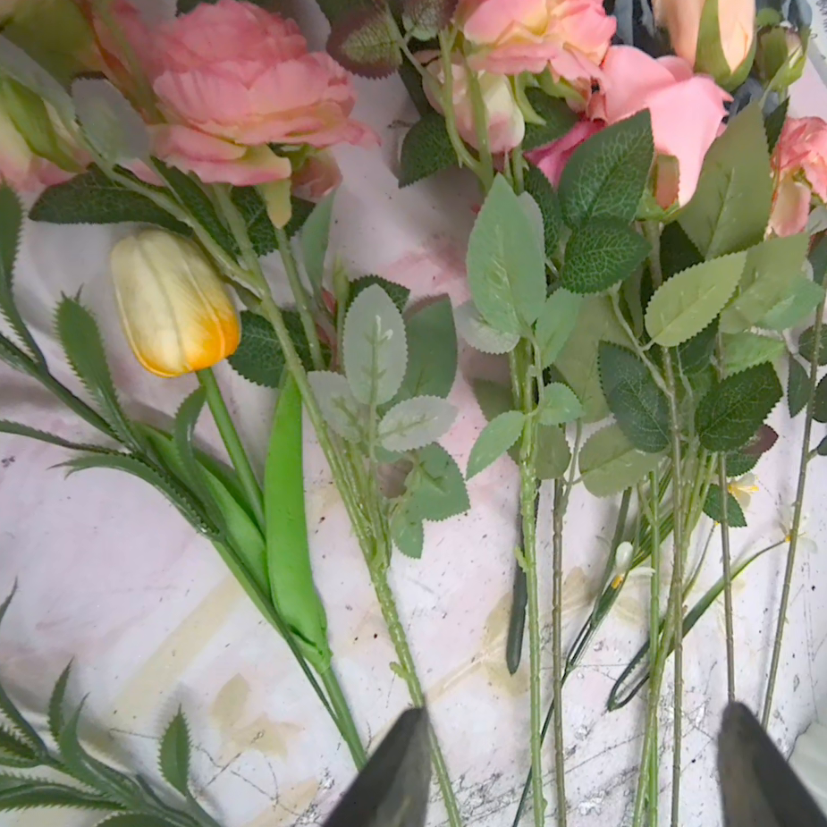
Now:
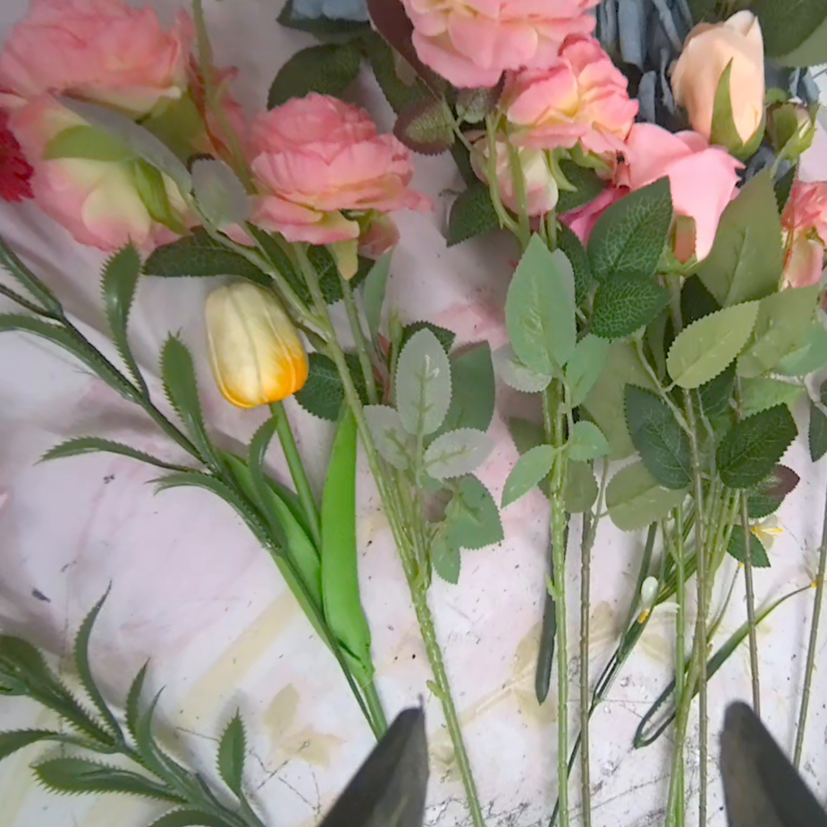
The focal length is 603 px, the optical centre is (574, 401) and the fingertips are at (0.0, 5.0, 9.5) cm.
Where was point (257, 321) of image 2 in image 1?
[174, 276]
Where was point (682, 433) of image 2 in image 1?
[660, 393]
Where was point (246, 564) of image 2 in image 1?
[180, 549]
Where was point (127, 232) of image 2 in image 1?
[0, 169]
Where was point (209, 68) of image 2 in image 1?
out of view
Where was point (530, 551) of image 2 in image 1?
[499, 519]
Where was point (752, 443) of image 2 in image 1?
[734, 403]
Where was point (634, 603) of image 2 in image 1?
[608, 568]
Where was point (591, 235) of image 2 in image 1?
[562, 176]
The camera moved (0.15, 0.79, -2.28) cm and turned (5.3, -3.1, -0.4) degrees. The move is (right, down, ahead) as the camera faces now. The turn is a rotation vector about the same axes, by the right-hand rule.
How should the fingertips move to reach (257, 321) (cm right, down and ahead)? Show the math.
Match in image 1: (174, 276)
Lens distortion: small
With the camera's turn undone = (174, 276) rotated by (-5.3, 3.1, 0.4) degrees = (225, 334)
Disparity in x = 225 - 257 = -32 px
Pixels from centre = 225 - 574 = -349 px
Depth = (focal length * move right - pixels from centre * move ahead) / disparity = (603 * 0.15 - (-349) * (-2.28)) / (-32) = (90.45 - 795.72) / (-32) = -705.27 / (-32) = 22.0 cm
Right of the camera: about -11.6 cm
Down from the camera: about -2.7 cm
Offset = (right, down, depth) - fingertips = (-11.6, -2.7, 22.0) - (0.0, 5.0, 9.5) = (-11.6, -7.7, 12.5) cm
Between the fingers? no
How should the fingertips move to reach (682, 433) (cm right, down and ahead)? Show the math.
Match in image 1: (660, 393)
Lens distortion: small, but non-square pixels can throw off triangulation
Depth: about 30.6 cm
Right of the camera = (x - centre x) * depth / focal length = (682 - 574) * 30.6 / 603 = 5.5 cm
Down from the camera = (y - centre y) * depth / focal length = (433 - 401) * 30.6 / 603 = 1.6 cm
Offset = (right, down, depth) - fingertips = (5.5, 1.6, 30.6) - (0.0, 5.0, 9.5) = (5.5, -3.4, 21.1) cm
Between the fingers? no
